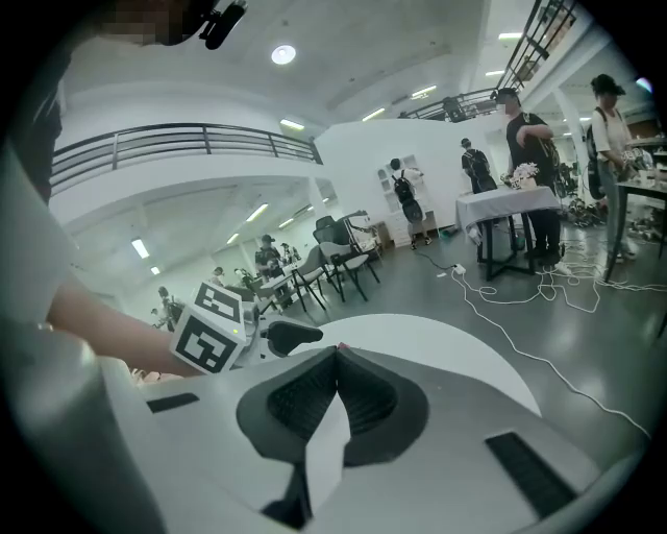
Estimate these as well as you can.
distance to the spot at (x=372, y=251) minus distance to the spot at (x=242, y=158): 1.10 metres.
the spot at (x=375, y=125) camera depth: 3.14 metres.
the spot at (x=472, y=245) vs the spot at (x=422, y=140) farther: The spot at (x=422, y=140).
the spot at (x=414, y=251)-the spot at (x=388, y=289) closer to camera: The spot at (x=388, y=289).
d(the spot at (x=422, y=140), the spot at (x=242, y=158)): 3.89 metres.
distance between the spot at (x=388, y=289) and the spot at (x=372, y=251): 1.53 metres.
